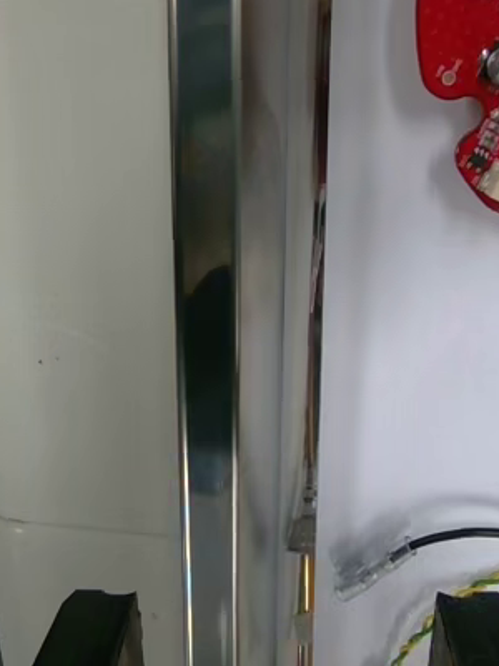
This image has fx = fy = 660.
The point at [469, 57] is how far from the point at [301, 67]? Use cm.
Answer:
2.8 cm.
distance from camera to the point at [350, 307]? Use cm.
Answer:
13.5 cm.
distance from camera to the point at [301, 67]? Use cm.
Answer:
11.0 cm.
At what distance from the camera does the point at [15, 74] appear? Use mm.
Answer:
132 mm.
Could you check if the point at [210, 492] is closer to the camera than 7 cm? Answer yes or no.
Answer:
No.
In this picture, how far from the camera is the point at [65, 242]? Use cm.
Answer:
14.3 cm.
